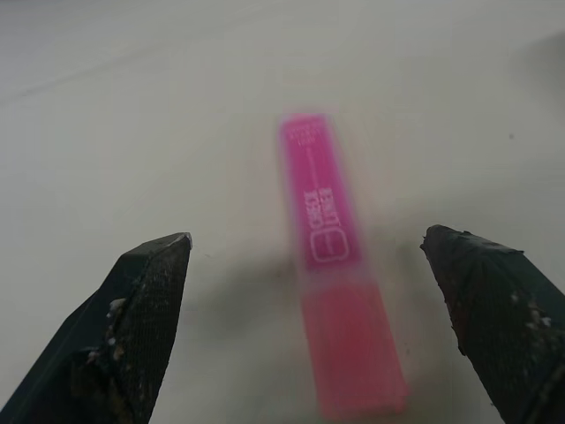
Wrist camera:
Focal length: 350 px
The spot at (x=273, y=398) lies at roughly 10.6 cm from the camera.
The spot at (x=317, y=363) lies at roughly 10.3 cm from the camera.
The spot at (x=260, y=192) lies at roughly 14.6 cm from the camera.
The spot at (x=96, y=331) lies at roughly 5.9 cm from the camera.
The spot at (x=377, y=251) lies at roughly 12.7 cm from the camera.
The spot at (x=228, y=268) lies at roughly 13.1 cm from the camera.
